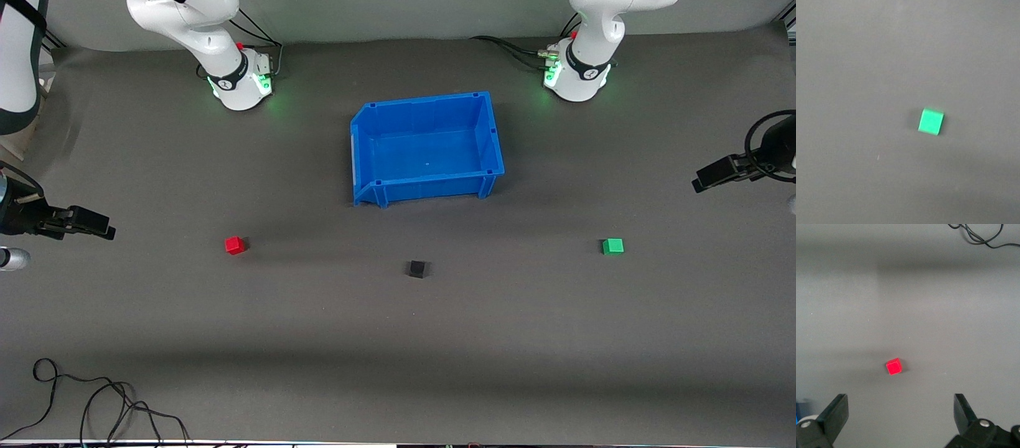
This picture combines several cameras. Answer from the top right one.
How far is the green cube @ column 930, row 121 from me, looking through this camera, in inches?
21.5
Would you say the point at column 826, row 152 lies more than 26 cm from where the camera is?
Yes
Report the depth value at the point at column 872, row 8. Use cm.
56.0
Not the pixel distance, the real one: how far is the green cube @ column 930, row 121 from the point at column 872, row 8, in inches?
8.4
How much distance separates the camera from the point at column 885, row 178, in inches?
23.9
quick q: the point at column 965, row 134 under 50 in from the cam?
Yes
